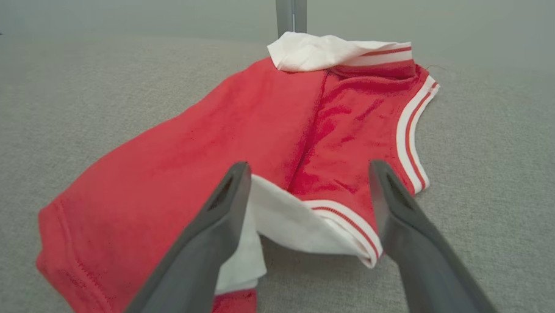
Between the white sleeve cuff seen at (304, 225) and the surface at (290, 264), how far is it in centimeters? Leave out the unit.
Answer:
3.5
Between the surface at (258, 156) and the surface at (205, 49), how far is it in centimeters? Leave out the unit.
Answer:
24.3
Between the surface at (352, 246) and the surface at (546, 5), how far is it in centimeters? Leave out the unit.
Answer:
62.1
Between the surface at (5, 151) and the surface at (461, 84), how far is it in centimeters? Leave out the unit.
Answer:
44.7
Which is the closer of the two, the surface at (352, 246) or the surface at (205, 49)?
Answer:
surface at (352, 246)
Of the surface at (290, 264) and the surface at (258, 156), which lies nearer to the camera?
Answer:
surface at (290, 264)
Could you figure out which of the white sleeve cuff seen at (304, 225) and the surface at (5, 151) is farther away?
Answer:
surface at (5, 151)
